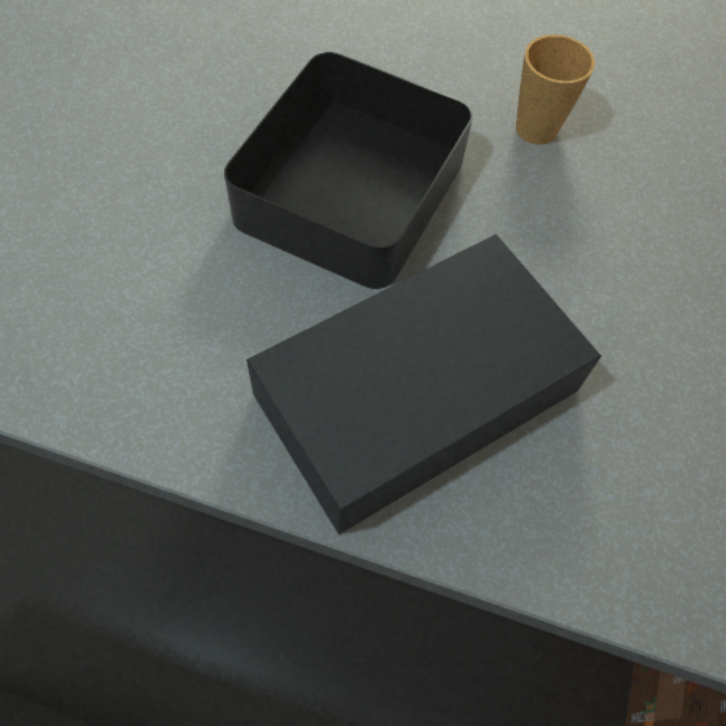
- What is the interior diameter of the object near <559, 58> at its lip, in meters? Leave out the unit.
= 0.056
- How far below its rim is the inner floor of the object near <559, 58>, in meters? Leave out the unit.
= 0.081
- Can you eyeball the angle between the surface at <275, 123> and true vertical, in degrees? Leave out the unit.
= 0
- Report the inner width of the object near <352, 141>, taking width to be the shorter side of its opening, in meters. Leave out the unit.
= 0.155
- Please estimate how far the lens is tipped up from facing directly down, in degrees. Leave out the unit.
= 28
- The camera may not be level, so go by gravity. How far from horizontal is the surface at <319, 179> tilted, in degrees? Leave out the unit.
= 0
